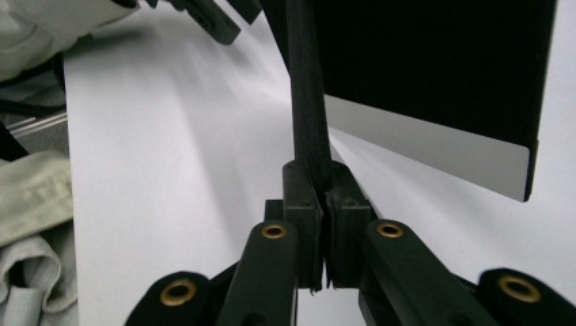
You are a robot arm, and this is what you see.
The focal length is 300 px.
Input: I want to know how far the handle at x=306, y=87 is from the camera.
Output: It's roughly 8.9 centimeters from the lens.
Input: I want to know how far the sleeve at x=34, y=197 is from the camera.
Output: It's roughly 26.1 centimeters from the lens.
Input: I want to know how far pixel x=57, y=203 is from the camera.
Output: It's roughly 26.8 centimeters from the lens.
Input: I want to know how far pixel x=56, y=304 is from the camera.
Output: It's roughly 24.5 centimeters from the lens.
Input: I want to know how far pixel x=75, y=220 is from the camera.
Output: It's roughly 20.7 centimeters from the lens.
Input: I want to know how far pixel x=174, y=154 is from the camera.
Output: It's roughly 23.0 centimeters from the lens.
